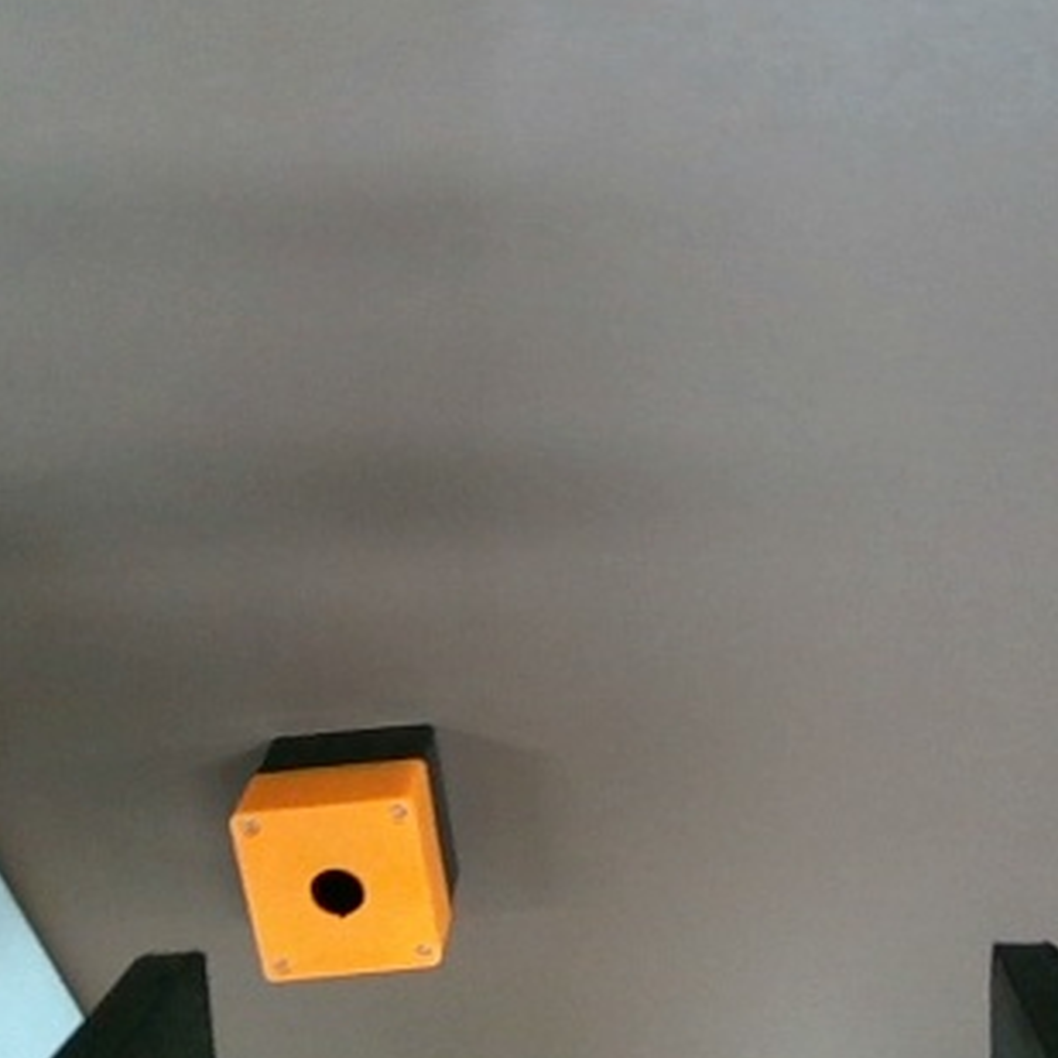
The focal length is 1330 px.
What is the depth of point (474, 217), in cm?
50.8
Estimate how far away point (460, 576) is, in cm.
55.2
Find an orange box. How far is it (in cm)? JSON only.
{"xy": [344, 840], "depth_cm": 51.8}
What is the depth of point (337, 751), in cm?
56.0
